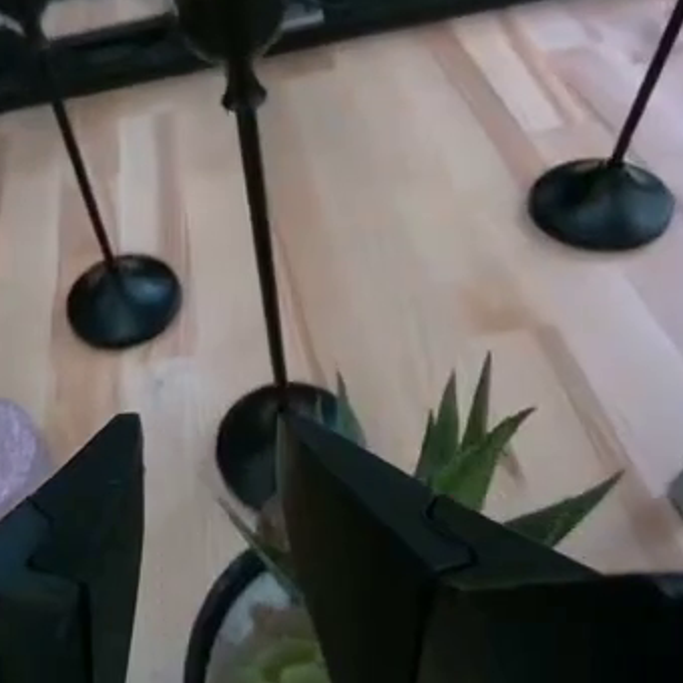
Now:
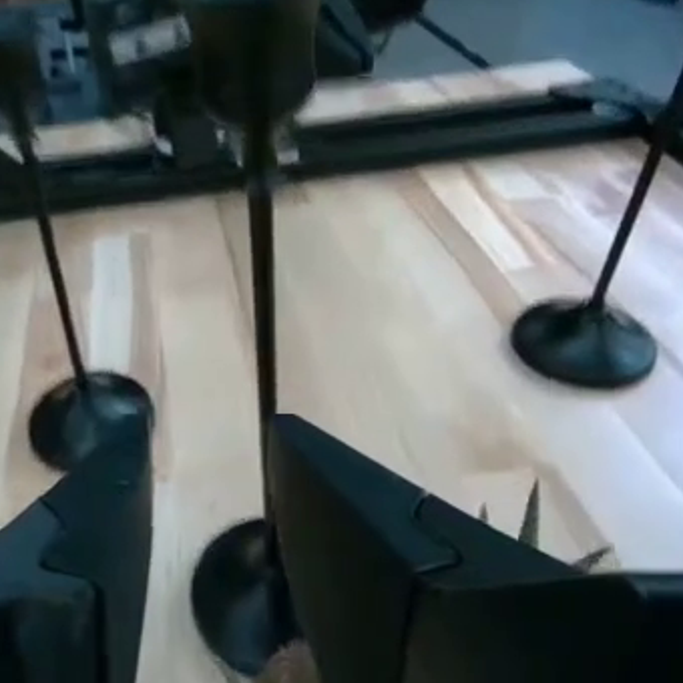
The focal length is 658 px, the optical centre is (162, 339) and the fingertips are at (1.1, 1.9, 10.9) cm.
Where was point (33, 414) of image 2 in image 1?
[70, 297]
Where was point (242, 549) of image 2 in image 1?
[257, 414]
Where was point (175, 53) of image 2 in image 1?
out of view
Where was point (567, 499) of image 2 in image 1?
[563, 355]
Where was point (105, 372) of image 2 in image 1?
[133, 255]
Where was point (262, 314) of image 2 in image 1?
[257, 213]
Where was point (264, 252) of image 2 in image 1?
[254, 161]
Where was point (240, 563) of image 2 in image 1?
[255, 427]
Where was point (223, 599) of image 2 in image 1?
[242, 459]
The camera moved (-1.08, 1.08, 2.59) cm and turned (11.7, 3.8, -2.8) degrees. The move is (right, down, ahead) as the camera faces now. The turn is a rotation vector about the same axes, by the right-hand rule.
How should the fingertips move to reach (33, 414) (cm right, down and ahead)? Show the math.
In image 1: (70, 297)
Lens distortion: small, but there's too little parallax to triangulate reliably
Depth by eye ≈ 35.5 cm
Right of the camera = (x - centre x) * depth / focal length = (33 - 162) * 35.5 / 658 = -7.0 cm
Down from the camera = (y - centre y) * depth / focal length = (414 - 339) * 35.5 / 658 = 4.0 cm
Offset = (right, down, depth) - fingertips = (-7.0, 4.0, 35.5) - (1.1, 1.9, 10.9) = (-8.1, 2.1, 24.6) cm
Would closing now pinch that exact spot? no
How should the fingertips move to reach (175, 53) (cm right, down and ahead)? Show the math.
In image 1: out of view, so can't triangulate
Depth by eye ≈ 31.9 cm
Right of the camera ≈ 0.7 cm
Down from the camera ≈ -14.0 cm
Offset = (right, down, depth) - fingertips = (0.7, -14.0, 31.9) - (1.1, 1.9, 10.9) = (-0.4, -15.9, 21.0) cm
Would closing now pinch that exact spot? no
